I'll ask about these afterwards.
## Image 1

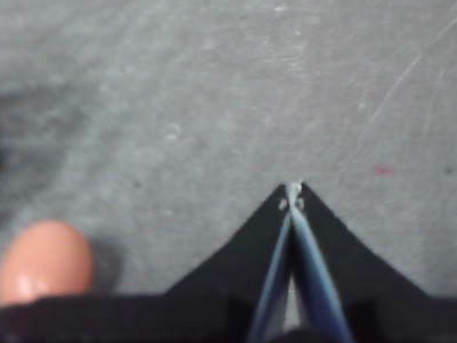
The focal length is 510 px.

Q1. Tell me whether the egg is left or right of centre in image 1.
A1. Left.

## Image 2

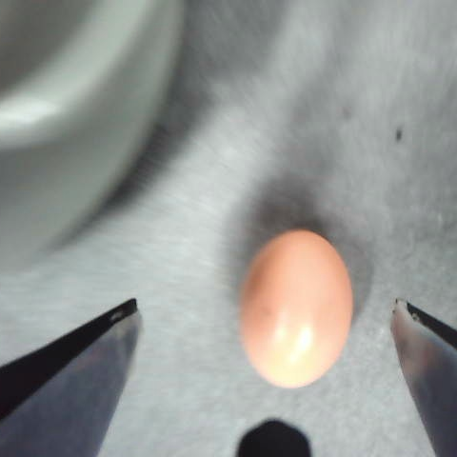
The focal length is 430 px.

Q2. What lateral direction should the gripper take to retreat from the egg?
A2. Left.

